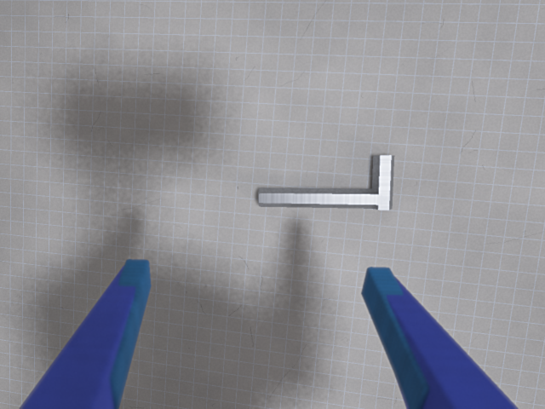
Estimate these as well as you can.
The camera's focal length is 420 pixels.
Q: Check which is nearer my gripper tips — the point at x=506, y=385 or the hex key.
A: the hex key
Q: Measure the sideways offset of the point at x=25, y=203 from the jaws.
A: 12.5 centimeters to the left
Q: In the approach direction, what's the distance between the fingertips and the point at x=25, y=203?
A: 11.0 centimeters
